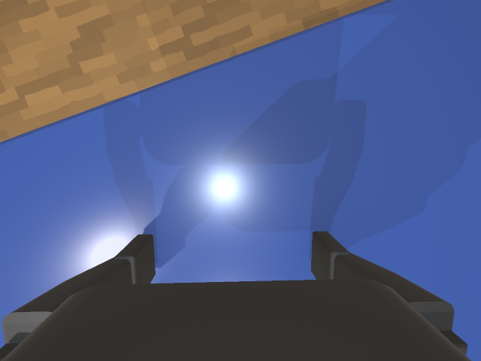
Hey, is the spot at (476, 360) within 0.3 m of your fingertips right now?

yes

